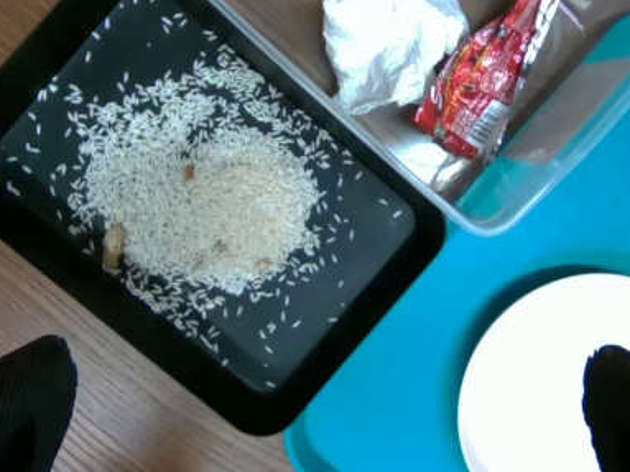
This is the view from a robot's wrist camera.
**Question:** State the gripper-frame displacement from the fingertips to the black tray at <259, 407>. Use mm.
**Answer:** left by 49, then down by 222, then forward by 181

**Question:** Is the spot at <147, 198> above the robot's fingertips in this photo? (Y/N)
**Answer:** Y

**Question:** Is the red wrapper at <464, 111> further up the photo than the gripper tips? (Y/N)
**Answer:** Y

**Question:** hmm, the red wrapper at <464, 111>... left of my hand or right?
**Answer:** right

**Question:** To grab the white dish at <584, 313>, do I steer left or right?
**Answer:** right

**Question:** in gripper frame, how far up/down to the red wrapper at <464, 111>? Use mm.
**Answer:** down by 39

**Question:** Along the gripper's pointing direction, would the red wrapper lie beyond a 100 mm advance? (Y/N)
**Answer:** Y

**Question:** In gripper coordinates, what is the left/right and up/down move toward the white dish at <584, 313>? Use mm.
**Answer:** right by 177, then down by 178

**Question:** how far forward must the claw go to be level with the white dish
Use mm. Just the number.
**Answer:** 223

